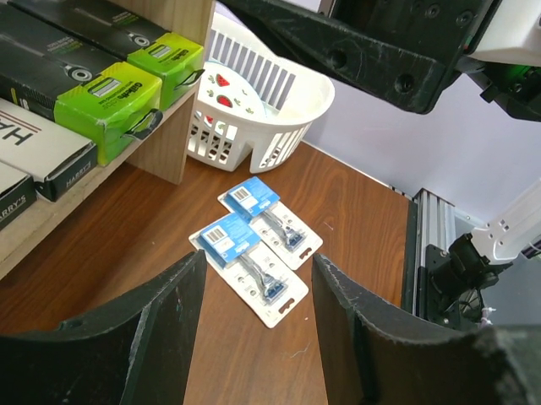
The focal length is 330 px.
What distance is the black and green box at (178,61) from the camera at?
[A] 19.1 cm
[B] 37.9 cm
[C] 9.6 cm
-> B
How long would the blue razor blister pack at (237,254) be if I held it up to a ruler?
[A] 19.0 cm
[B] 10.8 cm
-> A
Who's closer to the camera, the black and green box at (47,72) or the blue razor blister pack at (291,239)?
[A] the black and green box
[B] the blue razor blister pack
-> A
